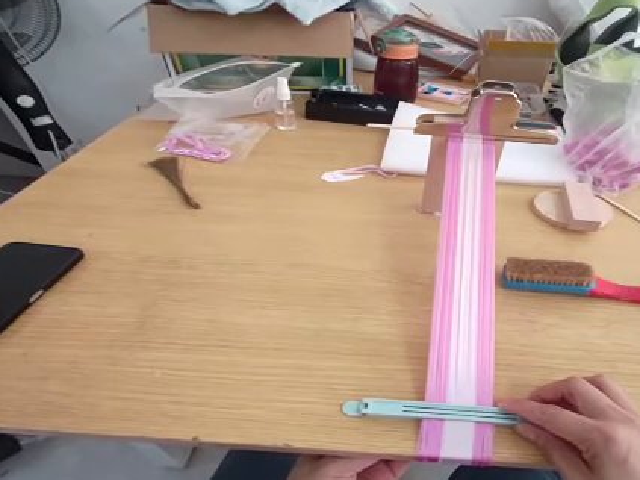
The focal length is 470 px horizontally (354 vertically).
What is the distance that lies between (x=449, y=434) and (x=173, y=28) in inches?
31.93

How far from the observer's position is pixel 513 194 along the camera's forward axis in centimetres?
57.3

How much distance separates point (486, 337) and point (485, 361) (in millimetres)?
24

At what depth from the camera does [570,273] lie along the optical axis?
41.0cm

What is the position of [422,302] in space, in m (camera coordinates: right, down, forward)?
(0.095, 0.076, 0.428)

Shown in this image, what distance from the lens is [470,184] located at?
0.430 metres

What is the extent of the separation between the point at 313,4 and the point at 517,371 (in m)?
0.711

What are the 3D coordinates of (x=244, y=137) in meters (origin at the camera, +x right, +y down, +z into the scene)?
(-0.107, -0.202, 0.722)

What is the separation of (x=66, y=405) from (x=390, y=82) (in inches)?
28.78

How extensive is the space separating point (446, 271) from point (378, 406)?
147mm

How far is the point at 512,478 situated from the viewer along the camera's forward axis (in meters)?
0.514

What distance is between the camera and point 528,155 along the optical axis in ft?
2.038

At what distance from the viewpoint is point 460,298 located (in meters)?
0.377

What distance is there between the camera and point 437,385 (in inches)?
13.66

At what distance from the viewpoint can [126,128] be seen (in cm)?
76.8

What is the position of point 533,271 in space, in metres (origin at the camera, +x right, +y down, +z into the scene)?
(0.200, 0.040, 0.418)

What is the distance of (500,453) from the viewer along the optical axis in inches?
12.34

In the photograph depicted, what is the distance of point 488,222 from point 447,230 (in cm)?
3.9
